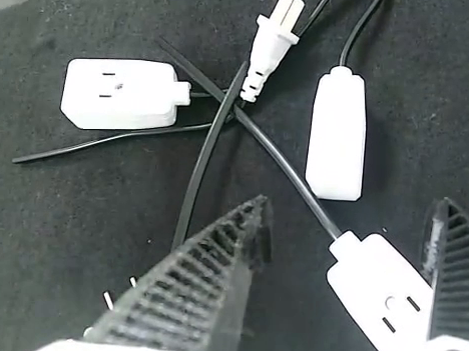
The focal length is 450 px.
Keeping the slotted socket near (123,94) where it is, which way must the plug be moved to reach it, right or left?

left

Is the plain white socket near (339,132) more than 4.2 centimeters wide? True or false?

false

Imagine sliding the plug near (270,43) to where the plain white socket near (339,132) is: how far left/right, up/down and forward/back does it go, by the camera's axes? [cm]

3.0 centimeters to the right, 4.3 centimeters down, 3.1 centimeters back

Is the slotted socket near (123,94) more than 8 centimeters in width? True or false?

false

